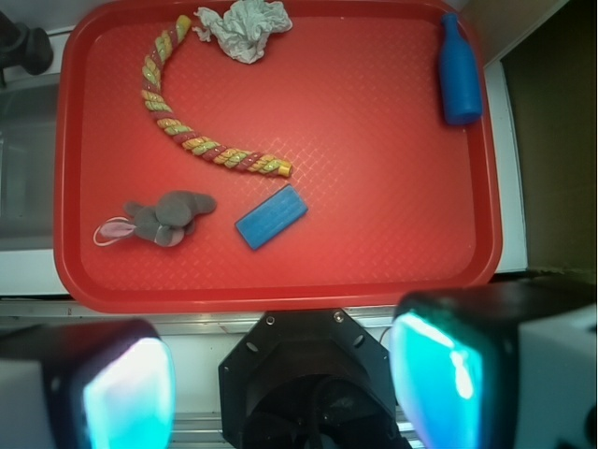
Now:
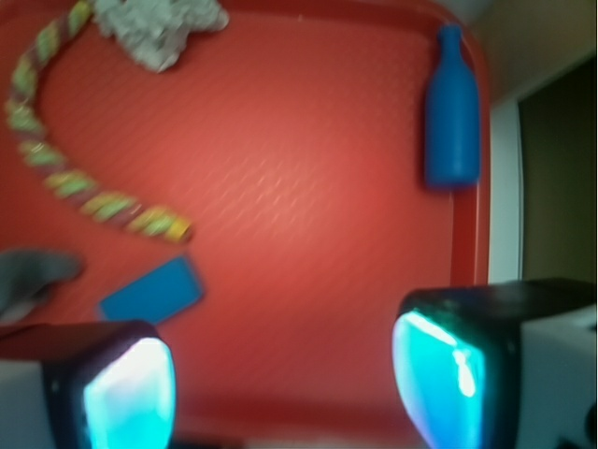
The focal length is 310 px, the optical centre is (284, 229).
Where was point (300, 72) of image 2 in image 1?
[349, 55]
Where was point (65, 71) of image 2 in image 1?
[180, 68]
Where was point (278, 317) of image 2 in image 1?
[359, 222]
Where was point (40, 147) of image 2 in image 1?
[175, 121]
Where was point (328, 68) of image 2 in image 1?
[367, 50]
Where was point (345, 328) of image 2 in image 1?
[405, 226]
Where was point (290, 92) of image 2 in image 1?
[344, 69]
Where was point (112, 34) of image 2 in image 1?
[212, 39]
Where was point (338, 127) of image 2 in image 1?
[381, 90]
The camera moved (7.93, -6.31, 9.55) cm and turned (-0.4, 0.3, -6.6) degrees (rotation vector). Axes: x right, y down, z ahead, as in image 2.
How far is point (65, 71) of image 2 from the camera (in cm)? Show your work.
Match in image 1: (180, 68)
Lens distortion: too large to triangulate
Depth ≈ 22.4 cm
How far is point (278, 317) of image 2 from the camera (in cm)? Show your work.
Match in image 1: (359, 222)
Lens distortion: small
Corrected for the turn = (359, 222) rotated by (0.4, -0.3, 6.6) degrees = (358, 228)
Parallax in y = 228 − 317 = -89 px
Pixels from centre = 228 − 229 = -1 px
Depth = (focal length × move down − pixels from centre × move ahead) ÷ parallax = (310 × (-6.31) − (-1) × 9.55) ÷ (-89) = (-1956.1 − (-9.55)) ÷ (-89) = -1946.55 ÷ (-89) = 21.9 cm
